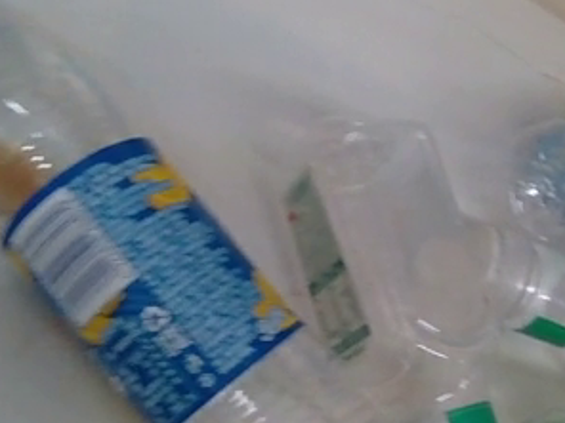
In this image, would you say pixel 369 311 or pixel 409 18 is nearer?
pixel 369 311

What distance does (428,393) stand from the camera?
25.2cm

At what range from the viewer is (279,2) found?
386mm

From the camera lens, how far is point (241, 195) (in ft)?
1.030

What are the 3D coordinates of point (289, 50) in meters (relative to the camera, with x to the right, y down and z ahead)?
(0.004, -0.077, 0.371)

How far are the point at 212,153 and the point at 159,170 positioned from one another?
9.0cm

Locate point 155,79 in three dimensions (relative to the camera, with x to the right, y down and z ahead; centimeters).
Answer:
(-5.2, -5.4, 32.6)

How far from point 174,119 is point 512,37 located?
254mm

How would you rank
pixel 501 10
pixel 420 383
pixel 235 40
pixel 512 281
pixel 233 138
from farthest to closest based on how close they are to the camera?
pixel 501 10
pixel 235 40
pixel 233 138
pixel 512 281
pixel 420 383

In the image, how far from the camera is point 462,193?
1.232 feet

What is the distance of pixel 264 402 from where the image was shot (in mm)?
211

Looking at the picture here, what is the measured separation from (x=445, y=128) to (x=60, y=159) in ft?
0.746

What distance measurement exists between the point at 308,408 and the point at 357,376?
0.171ft

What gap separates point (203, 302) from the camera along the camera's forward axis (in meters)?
0.214

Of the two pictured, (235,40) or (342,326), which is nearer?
(342,326)

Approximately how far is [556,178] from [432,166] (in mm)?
90

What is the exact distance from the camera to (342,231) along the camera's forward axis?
26.8cm

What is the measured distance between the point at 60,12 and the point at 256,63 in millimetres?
86

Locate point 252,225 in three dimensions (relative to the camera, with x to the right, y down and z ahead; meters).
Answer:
(-0.011, 0.006, 0.308)

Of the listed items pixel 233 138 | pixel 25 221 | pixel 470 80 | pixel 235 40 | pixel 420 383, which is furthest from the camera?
pixel 470 80

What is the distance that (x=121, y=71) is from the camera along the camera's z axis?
32.0 centimetres

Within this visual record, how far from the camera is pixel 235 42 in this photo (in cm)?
35.8

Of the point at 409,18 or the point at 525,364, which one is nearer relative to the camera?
the point at 525,364
